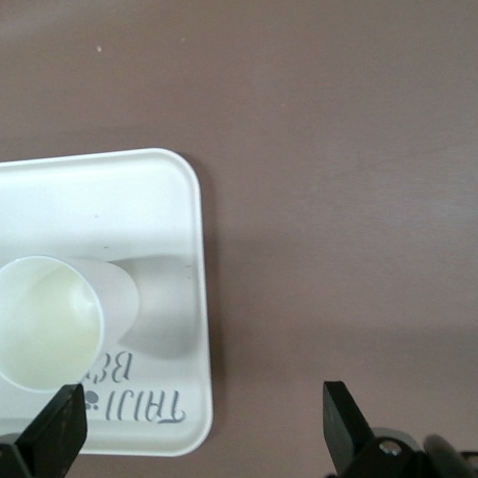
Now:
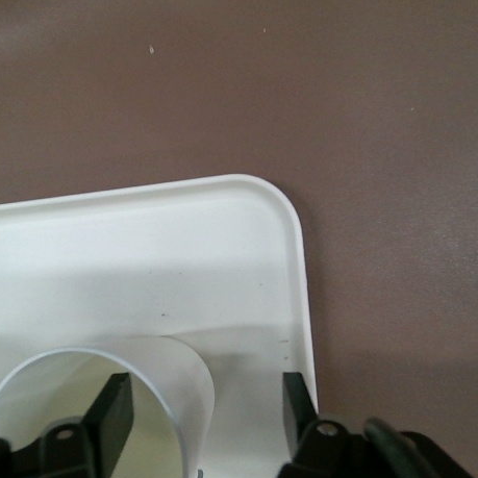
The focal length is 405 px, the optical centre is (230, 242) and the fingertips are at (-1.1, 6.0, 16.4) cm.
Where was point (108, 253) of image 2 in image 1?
[66, 202]
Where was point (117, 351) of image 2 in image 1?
[71, 263]
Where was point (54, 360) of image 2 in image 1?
[27, 268]
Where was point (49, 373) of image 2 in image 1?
[23, 277]
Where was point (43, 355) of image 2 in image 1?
[17, 262]
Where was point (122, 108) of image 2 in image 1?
[77, 94]
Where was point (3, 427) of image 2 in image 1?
out of view
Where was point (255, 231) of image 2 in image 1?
[170, 190]
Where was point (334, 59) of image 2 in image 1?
[232, 66]
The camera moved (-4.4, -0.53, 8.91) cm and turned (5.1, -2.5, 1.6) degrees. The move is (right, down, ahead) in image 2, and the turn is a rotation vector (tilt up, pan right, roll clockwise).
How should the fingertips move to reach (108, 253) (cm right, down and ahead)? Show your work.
In image 1: (66, 202)
Lens distortion: small
Without the rotation = (66, 202) rotated by (-5.1, 2.5, -1.6) degrees = (86, 243)
Disparity in x = 86 - 108 = -22 px
Pixels from centre = 86 - 230 = -144 px
Depth = (focal length * move right - pixels from centre * move ahead) / disparity = (405 * (-4.4) - (-144) * 8.91) / (-22) = (-1782 - (-1283.04)) / (-22) = -498.96 / (-22) = 22.7 cm
Right of the camera = (x - centre x) * depth / focal length = (108 - 230) * 22.7 / 405 = -6.8 cm
Down from the camera = (y - centre y) * depth / focal length = (253 - 242) * 22.7 / 405 = 0.6 cm
Offset = (right, down, depth) - fingertips = (-6.8, 0.6, 22.7) - (-1.1, 6.0, 16.4) = (-5.7, -5.4, 6.3) cm
Between the fingers? no
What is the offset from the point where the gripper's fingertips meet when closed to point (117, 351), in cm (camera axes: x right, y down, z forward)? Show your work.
In image 1: (71, 263)
Lens distortion: small
Without the rotation = (71, 263) rotated by (-5.1, 2.5, -1.6) degrees = (91, 303)
Disparity in y = 303 - 351 = -48 px
Pixels from centre = 303 - 242 = 61 px
Depth = (focal length * move down - pixels from centre * move ahead) / disparity = (405 * (-0.53) - 61 * 8.91) / (-48) = (-214.65 - 543.51) / (-48) = -758.16 / (-48) = 15.8 cm
Right of the camera = (x - centre x) * depth / focal length = (117 - 230) * 15.8 / 405 = -4.4 cm
Down from the camera = (y - centre y) * depth / focal length = (351 - 242) * 15.8 / 405 = 4.3 cm
Offset = (right, down, depth) - fingertips = (-4.4, 4.3, 15.8) - (-1.1, 6.0, 16.4) = (-3.3, -1.7, -0.6) cm
Between the fingers? maybe
